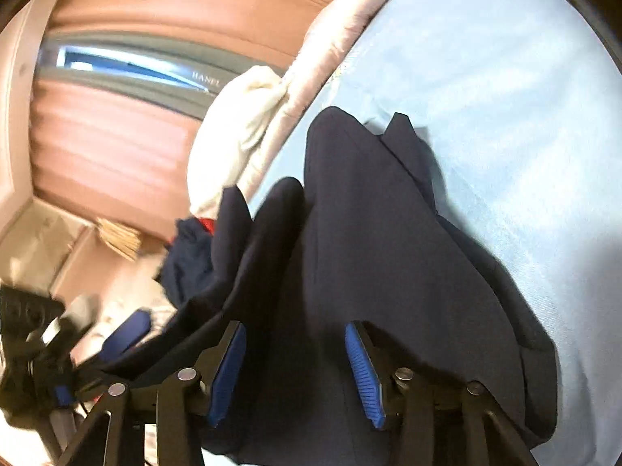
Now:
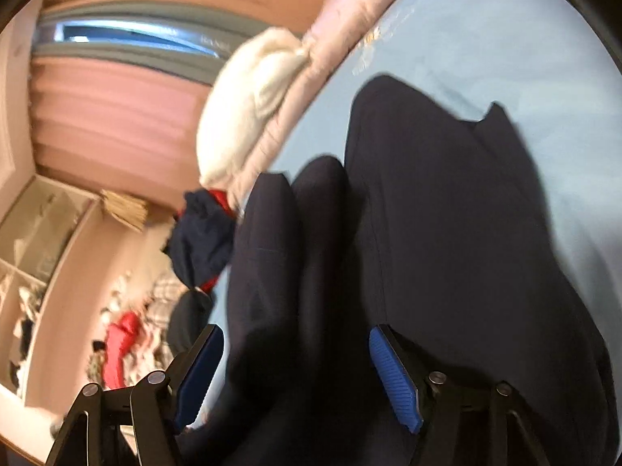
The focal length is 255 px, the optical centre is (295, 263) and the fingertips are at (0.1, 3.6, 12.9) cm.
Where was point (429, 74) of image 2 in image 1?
[372, 100]
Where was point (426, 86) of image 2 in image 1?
[369, 111]
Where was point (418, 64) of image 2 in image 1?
[367, 93]
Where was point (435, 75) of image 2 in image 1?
[375, 100]
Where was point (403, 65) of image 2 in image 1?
[358, 95]
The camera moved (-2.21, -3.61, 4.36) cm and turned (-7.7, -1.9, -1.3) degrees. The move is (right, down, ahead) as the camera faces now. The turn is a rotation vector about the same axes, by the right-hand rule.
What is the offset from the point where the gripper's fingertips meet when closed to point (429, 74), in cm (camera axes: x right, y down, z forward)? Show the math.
In image 1: (372, 100)
Lens distortion: too large to triangulate
Estimated depth ≈ 14.5 cm
Right of the camera ≈ 11.2 cm
Down from the camera ≈ -15.8 cm
Offset = (right, down, depth) - fingertips = (11.2, -15.8, 14.5) - (0.1, 3.6, 12.9) = (11.1, -19.4, 1.6) cm
Between the fingers? no
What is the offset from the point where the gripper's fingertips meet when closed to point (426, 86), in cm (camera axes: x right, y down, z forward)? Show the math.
In image 1: (369, 111)
Lens distortion: too large to triangulate
Estimated depth ≈ 15.0 cm
Right of the camera ≈ 10.7 cm
Down from the camera ≈ -14.5 cm
Offset = (right, down, depth) - fingertips = (10.7, -14.5, 15.0) - (0.1, 3.6, 12.9) = (10.6, -18.1, 2.1) cm
Between the fingers? no
